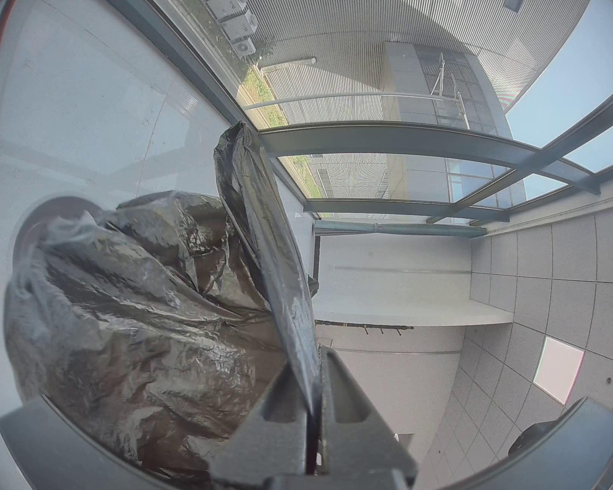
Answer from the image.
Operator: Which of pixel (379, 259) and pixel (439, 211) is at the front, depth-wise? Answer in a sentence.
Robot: The nearer one is pixel (439, 211).
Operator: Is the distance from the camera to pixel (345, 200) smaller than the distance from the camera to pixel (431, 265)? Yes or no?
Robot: Yes
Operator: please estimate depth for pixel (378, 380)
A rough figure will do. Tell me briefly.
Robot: Estimated at 11ft.
